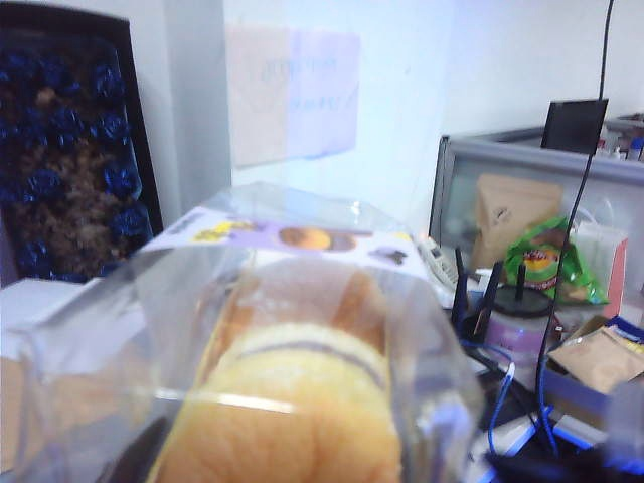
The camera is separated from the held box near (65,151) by 26 inches.
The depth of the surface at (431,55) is 41 inches.
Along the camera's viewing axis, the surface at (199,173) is 32 inches out.
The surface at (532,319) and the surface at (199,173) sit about 28 inches from each other.
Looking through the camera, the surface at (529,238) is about 42 inches away.
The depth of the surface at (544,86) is 70 inches.
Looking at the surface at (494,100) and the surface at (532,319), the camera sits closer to the surface at (532,319).
